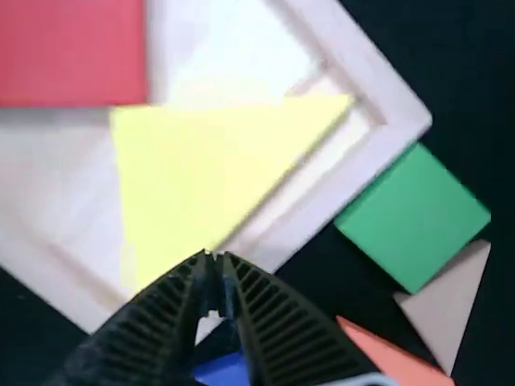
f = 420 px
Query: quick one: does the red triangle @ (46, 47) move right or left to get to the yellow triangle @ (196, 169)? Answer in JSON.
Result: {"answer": "right"}
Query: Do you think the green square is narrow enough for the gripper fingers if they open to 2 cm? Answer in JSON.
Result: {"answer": false}
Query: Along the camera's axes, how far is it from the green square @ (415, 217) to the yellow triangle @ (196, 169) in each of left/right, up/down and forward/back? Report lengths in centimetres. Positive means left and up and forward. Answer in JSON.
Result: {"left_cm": 7.2, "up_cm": 1.6, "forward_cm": 0.0}
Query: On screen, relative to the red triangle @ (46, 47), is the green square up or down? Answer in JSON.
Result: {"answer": "down"}
